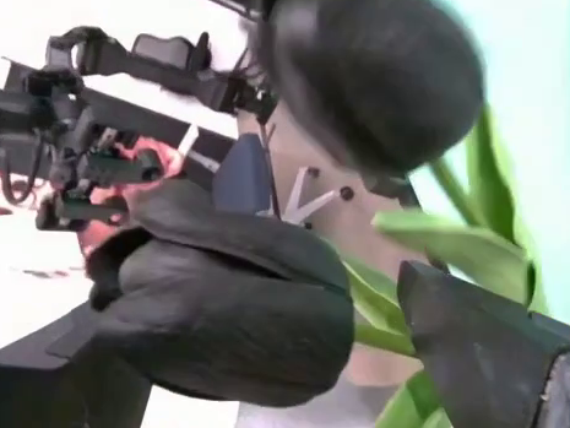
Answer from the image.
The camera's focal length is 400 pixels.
The leaf near x=470, y=247 is located 0.044 metres from the end effector's fingertips.
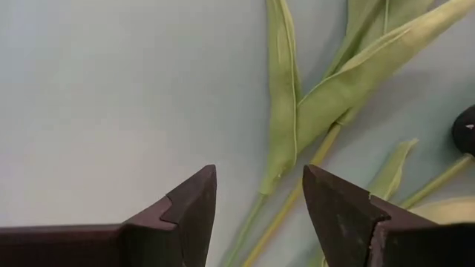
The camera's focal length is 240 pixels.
The thin stem near x=261, y=199 is located 0.038 metres from the end effector's fingertips.
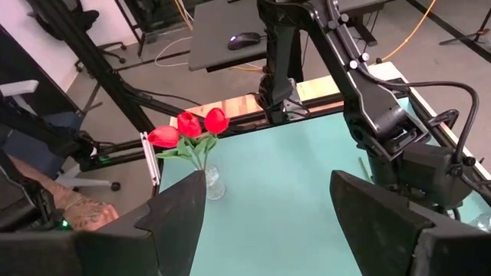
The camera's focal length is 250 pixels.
The leaf near x=182, y=152 is located 0.349 metres from the end effector's fingertips.
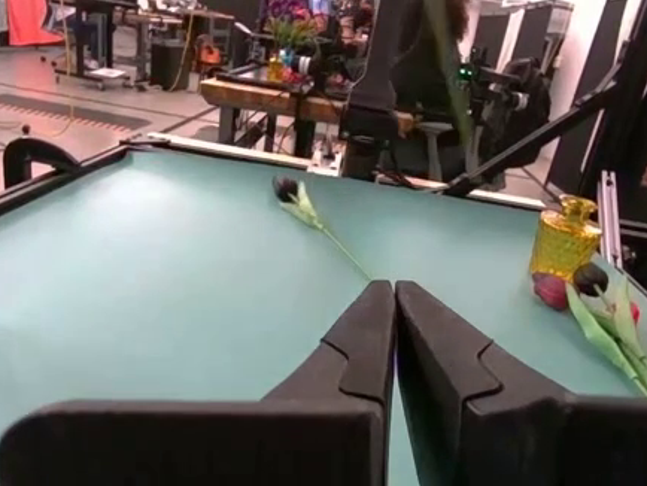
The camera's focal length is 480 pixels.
The leaf near x=594, y=331 is located 0.415 metres from the end effector's fingertips.
